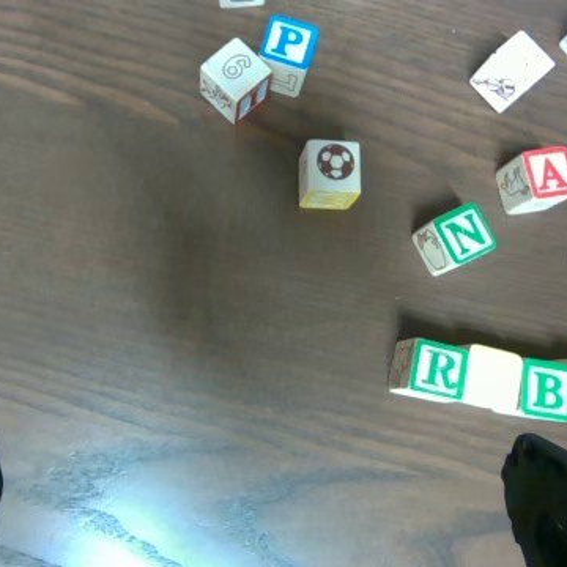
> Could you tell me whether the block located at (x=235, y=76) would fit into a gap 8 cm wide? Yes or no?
Yes.
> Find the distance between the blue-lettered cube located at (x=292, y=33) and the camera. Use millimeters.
The depth is 296 mm.
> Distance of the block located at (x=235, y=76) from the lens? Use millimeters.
Maybe 288 mm.
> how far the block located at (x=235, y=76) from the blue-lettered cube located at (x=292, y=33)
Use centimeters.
It's about 4.4 cm.
